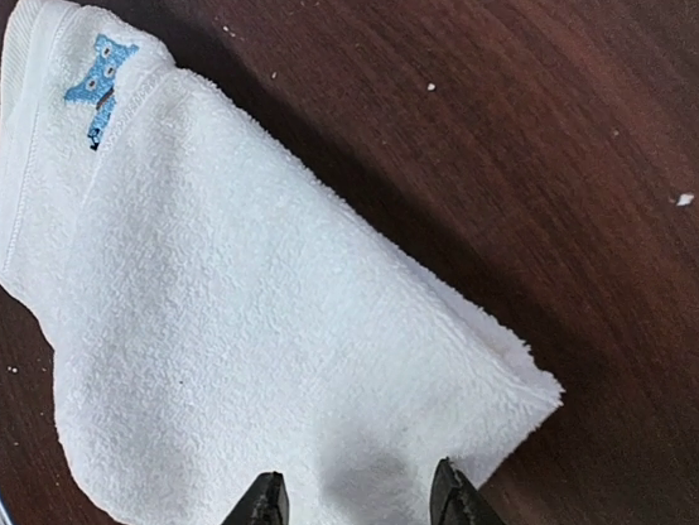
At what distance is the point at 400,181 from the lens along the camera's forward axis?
0.118 meters

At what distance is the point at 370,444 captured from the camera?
9.9 centimetres

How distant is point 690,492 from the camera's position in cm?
8.6

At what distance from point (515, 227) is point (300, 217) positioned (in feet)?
0.184

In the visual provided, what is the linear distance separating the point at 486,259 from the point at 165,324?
94 millimetres

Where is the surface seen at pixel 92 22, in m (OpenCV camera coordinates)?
(-0.103, -0.096, 0.131)

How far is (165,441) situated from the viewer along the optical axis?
0.116 m

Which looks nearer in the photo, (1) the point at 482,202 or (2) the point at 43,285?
(1) the point at 482,202

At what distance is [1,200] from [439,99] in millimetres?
201

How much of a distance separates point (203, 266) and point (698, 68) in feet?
0.523

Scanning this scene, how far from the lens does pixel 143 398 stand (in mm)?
116

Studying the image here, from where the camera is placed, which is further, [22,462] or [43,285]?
[22,462]

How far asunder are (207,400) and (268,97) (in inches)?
3.84

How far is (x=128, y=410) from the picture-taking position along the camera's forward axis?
0.376 ft

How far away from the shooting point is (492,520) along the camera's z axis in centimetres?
6.7

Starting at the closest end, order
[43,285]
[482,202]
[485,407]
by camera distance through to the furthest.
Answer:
1. [485,407]
2. [482,202]
3. [43,285]

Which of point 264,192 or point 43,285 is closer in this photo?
point 264,192

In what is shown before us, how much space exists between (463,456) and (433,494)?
12 mm

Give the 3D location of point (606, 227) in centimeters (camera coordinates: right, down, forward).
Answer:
(6.8, -0.9, 9.9)

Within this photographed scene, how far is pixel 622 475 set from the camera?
94 mm

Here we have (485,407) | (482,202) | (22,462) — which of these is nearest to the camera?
(485,407)

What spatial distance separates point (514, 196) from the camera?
108 mm

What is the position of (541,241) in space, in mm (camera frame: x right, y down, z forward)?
(51, -6, 105)
